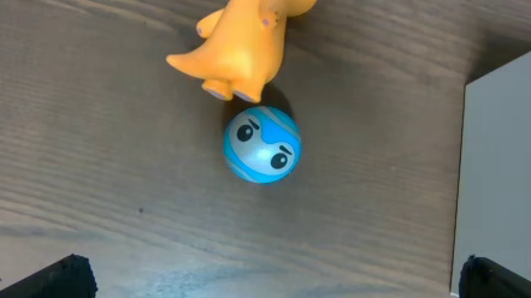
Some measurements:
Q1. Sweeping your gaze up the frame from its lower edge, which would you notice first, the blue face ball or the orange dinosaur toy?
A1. the blue face ball

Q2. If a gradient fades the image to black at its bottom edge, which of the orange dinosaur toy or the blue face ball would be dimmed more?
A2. the blue face ball

